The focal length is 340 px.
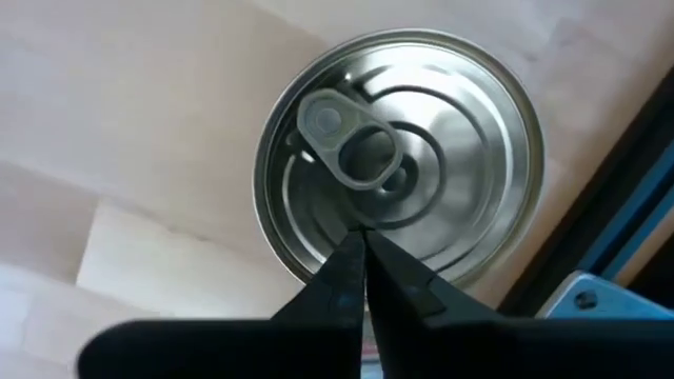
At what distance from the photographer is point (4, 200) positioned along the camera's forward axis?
0.506ft

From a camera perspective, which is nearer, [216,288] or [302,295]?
[302,295]

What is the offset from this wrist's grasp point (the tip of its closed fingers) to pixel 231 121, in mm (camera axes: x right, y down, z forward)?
(-56, -48, 37)

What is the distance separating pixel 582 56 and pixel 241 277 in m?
0.181

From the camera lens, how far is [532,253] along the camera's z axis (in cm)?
16.8

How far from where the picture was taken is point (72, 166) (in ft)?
0.493

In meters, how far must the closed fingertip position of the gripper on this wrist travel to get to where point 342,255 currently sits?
0.027

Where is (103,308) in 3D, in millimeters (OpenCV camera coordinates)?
(-122, 62, 176)

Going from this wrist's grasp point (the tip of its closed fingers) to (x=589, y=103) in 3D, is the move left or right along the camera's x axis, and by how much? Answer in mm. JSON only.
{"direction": "right", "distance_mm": 96}

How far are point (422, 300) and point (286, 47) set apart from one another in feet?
0.365

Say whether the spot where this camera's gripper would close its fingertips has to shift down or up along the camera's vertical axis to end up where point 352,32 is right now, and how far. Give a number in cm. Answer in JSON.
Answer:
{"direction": "up", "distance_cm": 8.0}

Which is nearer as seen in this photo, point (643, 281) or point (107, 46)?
point (107, 46)

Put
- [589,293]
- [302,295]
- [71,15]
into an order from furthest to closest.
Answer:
[589,293]
[71,15]
[302,295]

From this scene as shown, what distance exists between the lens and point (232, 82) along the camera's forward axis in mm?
140

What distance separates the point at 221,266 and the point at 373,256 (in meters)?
0.109

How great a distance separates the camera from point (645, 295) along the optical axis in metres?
0.168

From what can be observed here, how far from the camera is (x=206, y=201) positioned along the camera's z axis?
159 mm

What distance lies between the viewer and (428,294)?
0.213 feet

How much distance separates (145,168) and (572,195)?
0.196m

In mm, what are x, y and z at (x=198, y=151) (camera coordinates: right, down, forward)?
(-62, -17, 150)

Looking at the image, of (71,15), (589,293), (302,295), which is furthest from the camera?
(589,293)

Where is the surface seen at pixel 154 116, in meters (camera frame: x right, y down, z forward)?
(-0.078, -0.031, 0.144)

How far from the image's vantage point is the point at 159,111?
0.144m

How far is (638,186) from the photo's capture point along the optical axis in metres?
0.145

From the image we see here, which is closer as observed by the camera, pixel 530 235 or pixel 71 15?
pixel 71 15

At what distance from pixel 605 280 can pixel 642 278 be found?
0.028 metres

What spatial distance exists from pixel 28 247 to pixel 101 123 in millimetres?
76
